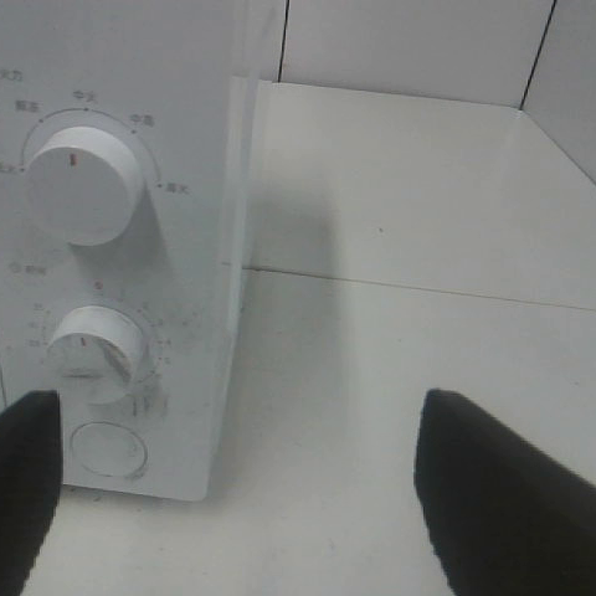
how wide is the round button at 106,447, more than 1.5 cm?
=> yep
